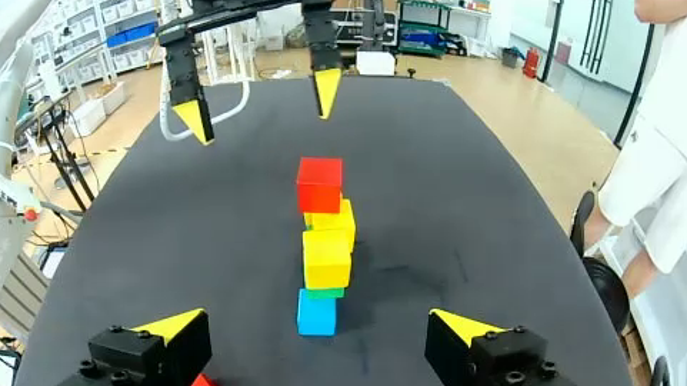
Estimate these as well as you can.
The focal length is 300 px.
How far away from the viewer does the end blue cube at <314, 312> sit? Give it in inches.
9.0 inches.

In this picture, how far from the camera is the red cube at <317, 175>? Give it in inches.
8.2 inches.

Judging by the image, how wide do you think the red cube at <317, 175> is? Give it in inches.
1.1 inches.

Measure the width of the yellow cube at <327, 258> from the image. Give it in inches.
1.2 inches.

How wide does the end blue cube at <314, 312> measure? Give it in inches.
1.2 inches.

